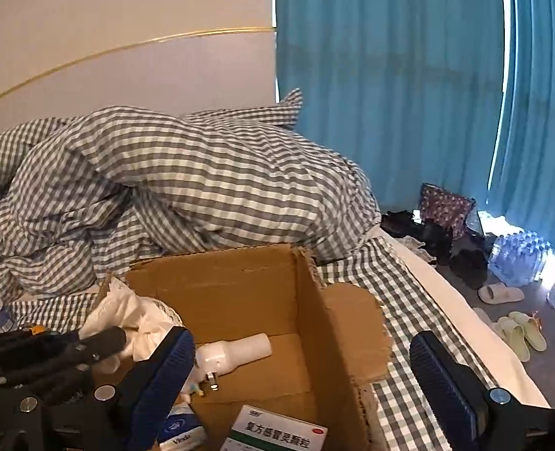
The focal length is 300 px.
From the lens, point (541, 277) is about 126.1 centimeters away.
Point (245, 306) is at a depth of 38.8 centimeters.
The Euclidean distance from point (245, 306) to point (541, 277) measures 181.4 centimeters.
